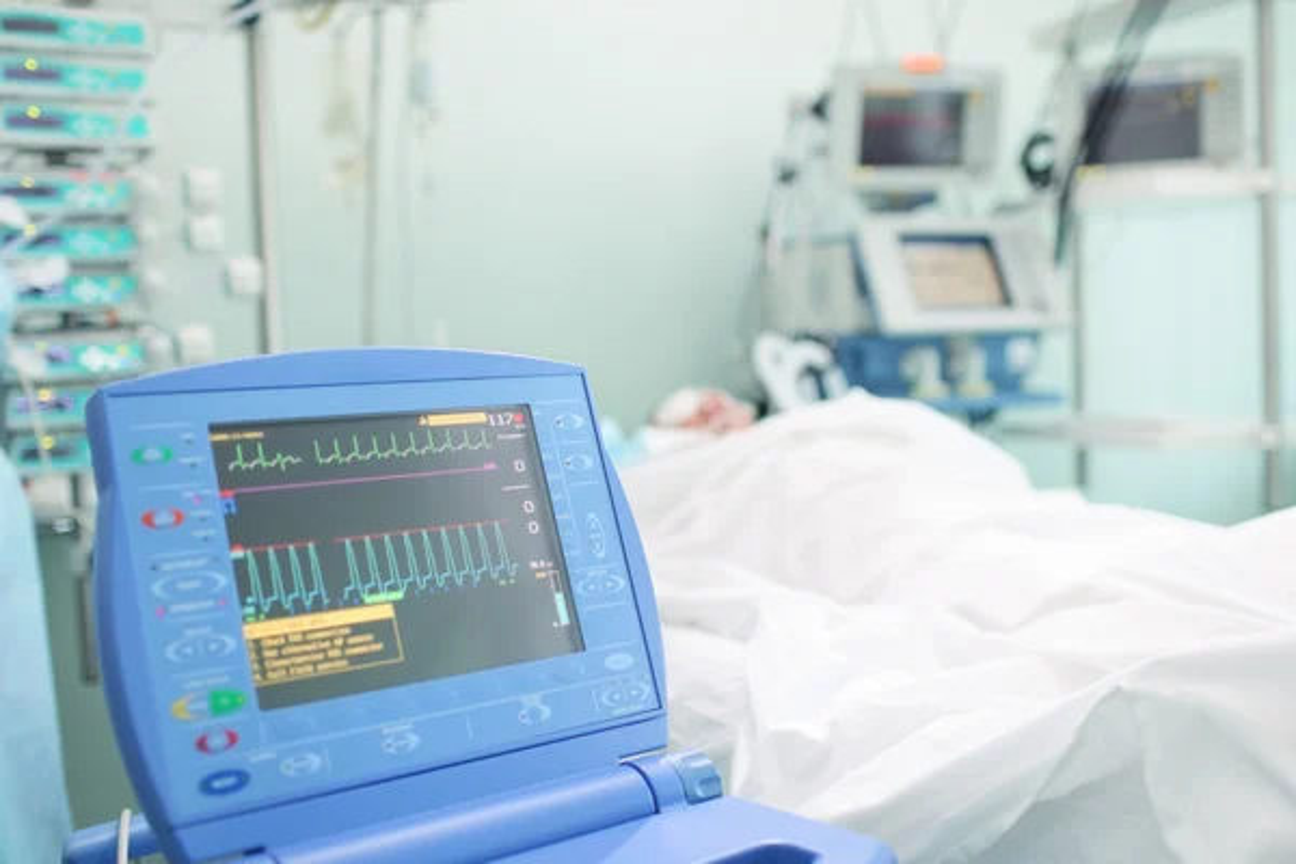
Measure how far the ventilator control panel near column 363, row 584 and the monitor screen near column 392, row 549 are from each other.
My estimate is 3.3 centimeters.
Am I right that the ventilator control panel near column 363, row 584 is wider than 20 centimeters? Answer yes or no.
yes
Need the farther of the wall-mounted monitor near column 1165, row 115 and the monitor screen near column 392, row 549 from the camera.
The wall-mounted monitor is the farther one.
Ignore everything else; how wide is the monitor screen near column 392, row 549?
19.6 centimeters wide.
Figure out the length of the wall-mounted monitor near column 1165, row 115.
31.9 centimeters.
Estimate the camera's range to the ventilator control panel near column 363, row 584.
That's 141.0 centimeters.
